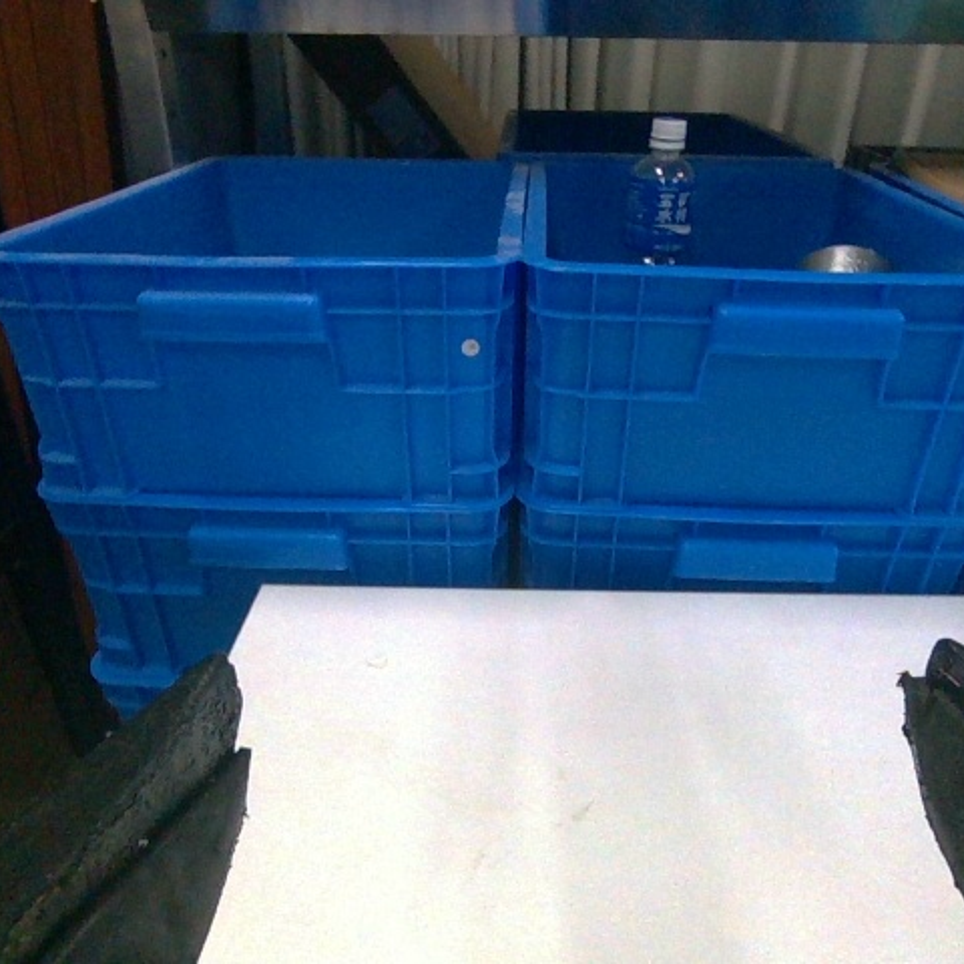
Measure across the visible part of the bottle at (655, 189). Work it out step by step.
True size ~ 5.6 cm
Opposite edges: (629, 188), (691, 192)
Size in pixels = sqrt((691 - 629)**2 + (192 - 188)**2) = 62 px
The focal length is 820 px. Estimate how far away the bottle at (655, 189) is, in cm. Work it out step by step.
Depth = focal length * true size / size in pixels = 820 * 5.6 / 62 = 74.1 cm
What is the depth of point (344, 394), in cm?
47.9
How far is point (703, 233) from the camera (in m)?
0.824
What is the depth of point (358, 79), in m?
1.182
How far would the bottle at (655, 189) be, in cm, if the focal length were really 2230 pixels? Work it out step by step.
Depth = focal length * true size / size in pixels = 2230 * 5.6 / 62 = 201.4 cm
